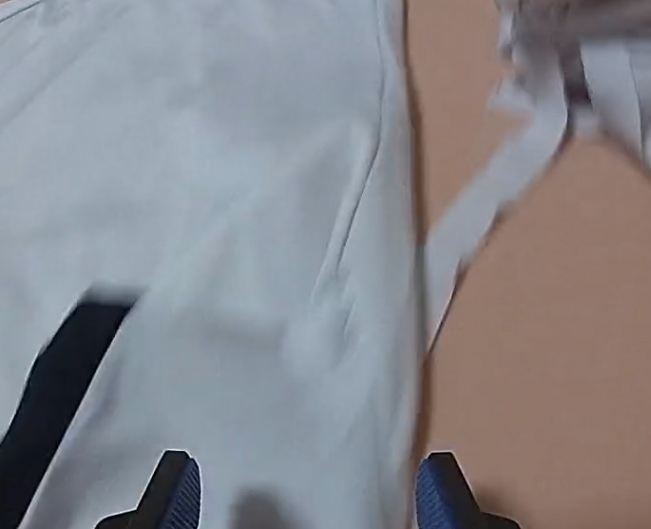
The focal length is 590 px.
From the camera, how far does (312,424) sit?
0.595 ft

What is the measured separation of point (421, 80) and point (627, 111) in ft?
0.299

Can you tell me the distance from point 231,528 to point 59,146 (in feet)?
0.726

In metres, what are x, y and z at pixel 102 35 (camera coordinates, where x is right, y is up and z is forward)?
(-0.140, 0.150, 0.338)

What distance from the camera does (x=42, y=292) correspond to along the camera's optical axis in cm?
24.1

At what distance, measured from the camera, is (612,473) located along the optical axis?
0.493 feet

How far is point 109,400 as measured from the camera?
0.201 metres

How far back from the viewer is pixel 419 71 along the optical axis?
24.9 cm

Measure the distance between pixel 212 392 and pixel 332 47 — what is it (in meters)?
0.171

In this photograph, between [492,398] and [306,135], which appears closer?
[492,398]

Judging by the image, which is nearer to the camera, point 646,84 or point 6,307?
point 646,84

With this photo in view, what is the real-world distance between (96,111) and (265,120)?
106 millimetres

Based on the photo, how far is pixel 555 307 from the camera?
18.1cm

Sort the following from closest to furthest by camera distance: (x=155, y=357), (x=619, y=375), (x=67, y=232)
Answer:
(x=619, y=375) < (x=155, y=357) < (x=67, y=232)

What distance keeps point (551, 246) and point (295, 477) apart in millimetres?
115

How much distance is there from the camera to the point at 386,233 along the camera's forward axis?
8.26 inches

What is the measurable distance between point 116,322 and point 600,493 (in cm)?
18.1

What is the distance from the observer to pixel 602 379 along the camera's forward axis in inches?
6.52

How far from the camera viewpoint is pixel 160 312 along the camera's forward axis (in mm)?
217

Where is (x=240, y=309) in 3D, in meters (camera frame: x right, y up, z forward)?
(-0.030, -0.016, 0.210)

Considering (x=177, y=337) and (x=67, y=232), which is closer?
(x=177, y=337)

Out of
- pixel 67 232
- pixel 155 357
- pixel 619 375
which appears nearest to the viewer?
pixel 619 375

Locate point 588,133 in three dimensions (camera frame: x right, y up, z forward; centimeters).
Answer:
(10.2, 5.3, 20.9)
